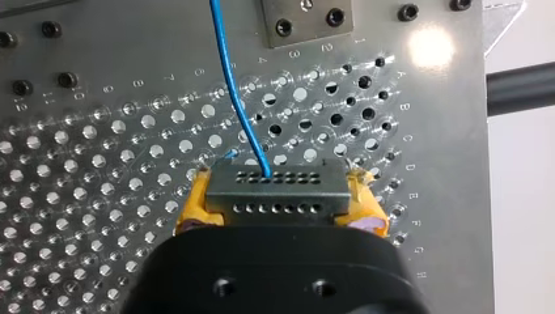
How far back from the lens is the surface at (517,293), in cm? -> 31.7
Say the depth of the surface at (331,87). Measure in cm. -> 25.9
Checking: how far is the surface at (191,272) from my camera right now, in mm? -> 77
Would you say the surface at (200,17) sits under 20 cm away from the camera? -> no
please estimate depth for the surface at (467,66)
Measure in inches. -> 10.2
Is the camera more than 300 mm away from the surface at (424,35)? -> no
